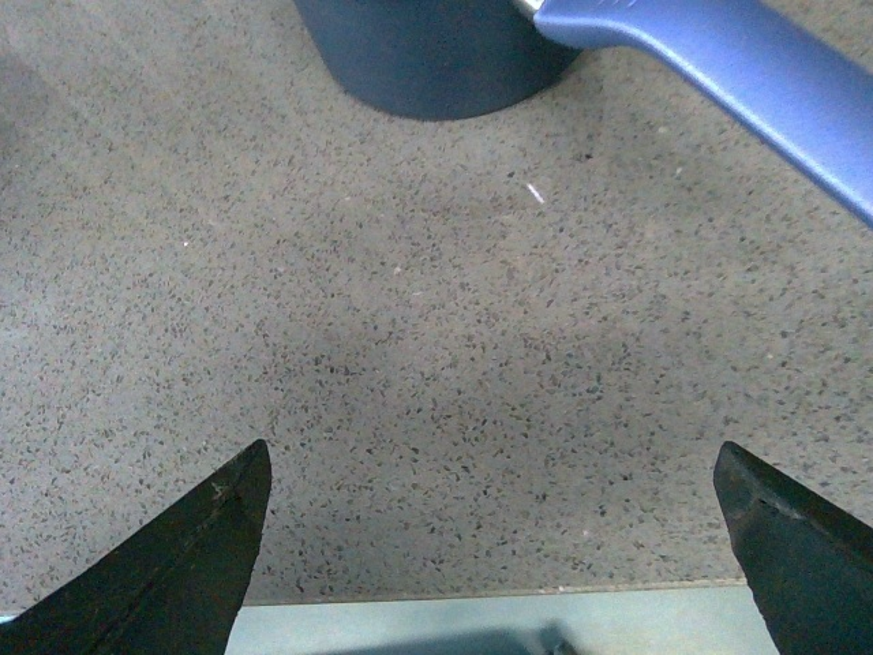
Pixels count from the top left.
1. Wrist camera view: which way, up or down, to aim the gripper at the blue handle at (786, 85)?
Up
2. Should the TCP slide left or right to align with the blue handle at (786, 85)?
Right
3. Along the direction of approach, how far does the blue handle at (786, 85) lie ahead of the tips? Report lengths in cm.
8.2 centimetres
